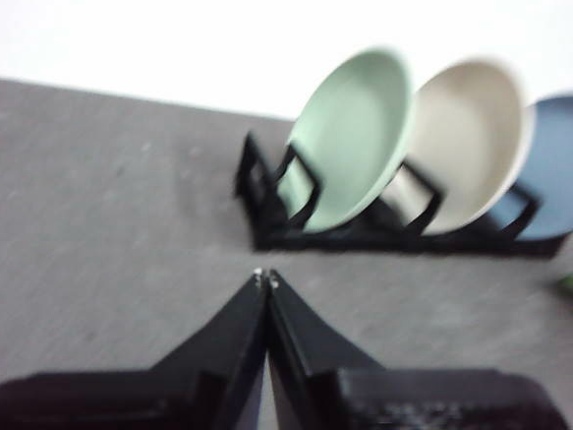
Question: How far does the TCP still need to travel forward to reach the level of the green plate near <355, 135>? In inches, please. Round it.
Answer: 14in

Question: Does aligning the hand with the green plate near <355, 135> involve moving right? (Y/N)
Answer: Y

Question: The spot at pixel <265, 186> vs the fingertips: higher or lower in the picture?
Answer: higher

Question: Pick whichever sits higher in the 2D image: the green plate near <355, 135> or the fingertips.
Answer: the green plate near <355, 135>

